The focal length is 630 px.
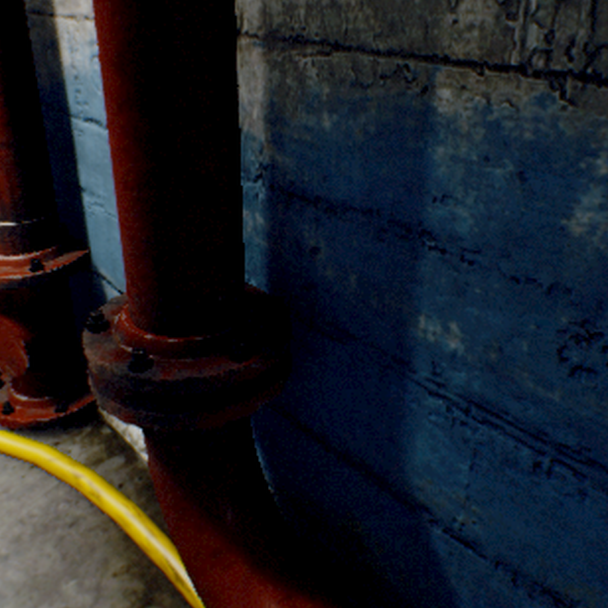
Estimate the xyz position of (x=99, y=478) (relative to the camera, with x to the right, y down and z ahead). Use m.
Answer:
(-0.73, 0.62, 2.35)

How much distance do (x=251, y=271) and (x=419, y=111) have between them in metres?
0.73

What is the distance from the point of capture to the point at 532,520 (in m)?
1.24

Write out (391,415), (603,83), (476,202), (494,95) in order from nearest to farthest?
1. (603,83)
2. (494,95)
3. (476,202)
4. (391,415)

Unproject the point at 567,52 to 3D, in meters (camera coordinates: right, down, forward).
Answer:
(0.39, -0.37, 0.89)

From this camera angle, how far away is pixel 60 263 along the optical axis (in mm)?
2388

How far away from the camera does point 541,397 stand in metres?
1.13

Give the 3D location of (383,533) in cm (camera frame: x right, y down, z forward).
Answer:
(20, 57, 162)

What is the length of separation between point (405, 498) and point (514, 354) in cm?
54

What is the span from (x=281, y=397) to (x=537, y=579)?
78 cm

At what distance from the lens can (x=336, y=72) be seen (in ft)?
4.08

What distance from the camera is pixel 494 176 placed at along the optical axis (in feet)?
3.45

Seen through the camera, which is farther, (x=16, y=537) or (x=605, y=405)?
(x=16, y=537)

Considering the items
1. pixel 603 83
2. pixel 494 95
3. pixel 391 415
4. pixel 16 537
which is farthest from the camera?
pixel 16 537

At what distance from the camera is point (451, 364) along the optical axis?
4.16ft

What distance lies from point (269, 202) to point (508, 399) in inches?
28.7

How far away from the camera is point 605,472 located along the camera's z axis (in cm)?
108

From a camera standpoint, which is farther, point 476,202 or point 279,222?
point 279,222

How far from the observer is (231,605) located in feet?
5.15

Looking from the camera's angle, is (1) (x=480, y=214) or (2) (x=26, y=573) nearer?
(1) (x=480, y=214)

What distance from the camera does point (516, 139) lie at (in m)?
1.00

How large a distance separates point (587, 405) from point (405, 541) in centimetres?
68

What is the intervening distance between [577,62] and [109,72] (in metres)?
0.83
